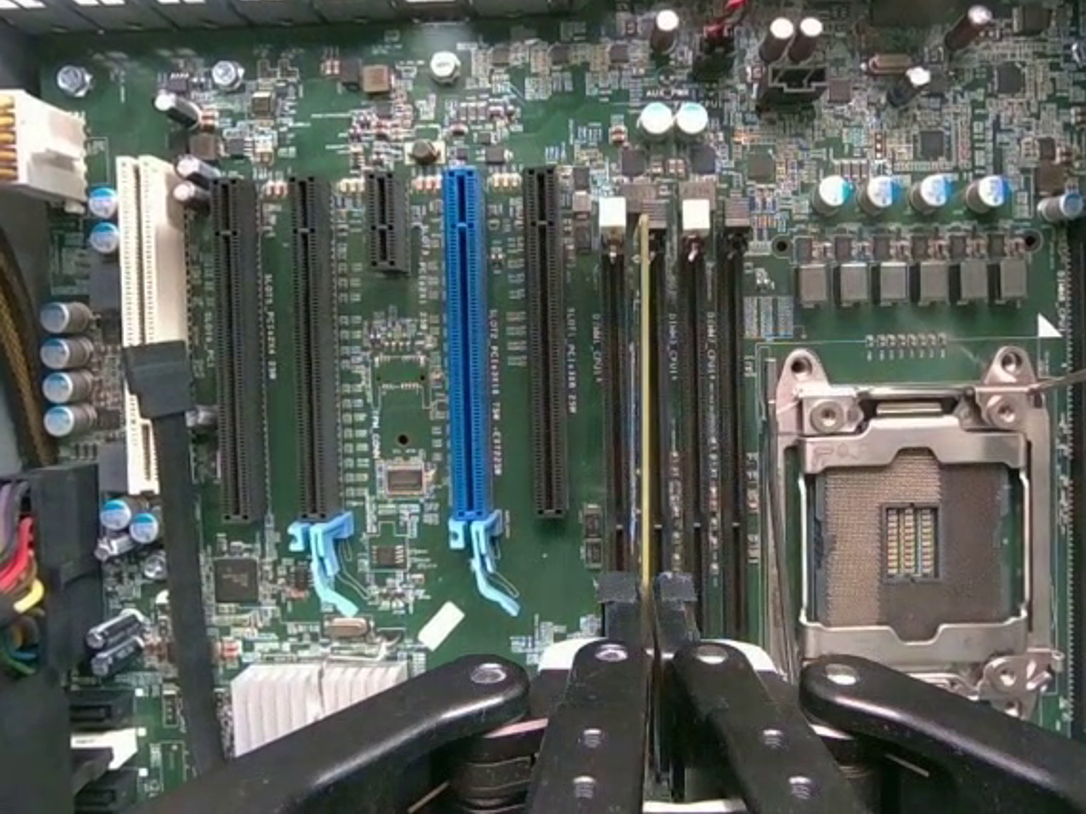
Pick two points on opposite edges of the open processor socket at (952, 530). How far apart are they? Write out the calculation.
True size ~ 6.7 cm
Edge pixels: (800, 539), (1050, 525)
Size in the image = sqrt((1050 - 800)**2 + (539 - 525)**2) = 250 px
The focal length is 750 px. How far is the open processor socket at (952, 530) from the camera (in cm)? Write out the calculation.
Distance = focal length * true size / size in the image = 750 * 6.7 / 250 = 20.1 cm
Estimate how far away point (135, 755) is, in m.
0.205
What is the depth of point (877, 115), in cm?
19.8
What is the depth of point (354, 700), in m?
0.197
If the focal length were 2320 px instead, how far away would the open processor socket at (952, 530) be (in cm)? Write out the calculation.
Distance = focal length * true size / size in the image = 2320 * 6.7 / 250 = 62.2 cm
